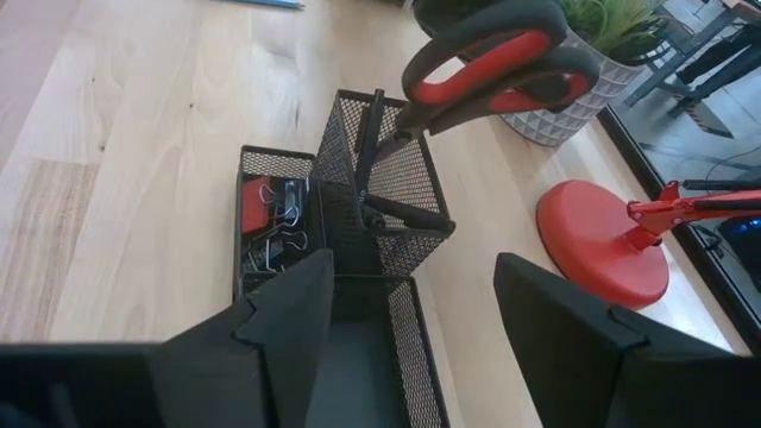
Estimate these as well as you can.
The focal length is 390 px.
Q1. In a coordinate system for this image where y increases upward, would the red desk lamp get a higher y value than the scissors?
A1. No

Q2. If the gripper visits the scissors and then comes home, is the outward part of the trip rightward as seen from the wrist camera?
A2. Yes

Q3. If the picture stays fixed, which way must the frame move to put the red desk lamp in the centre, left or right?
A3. Right

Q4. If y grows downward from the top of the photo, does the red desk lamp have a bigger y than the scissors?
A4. Yes

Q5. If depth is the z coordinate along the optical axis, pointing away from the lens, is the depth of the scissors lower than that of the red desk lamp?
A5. Yes

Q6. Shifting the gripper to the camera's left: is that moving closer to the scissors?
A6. No

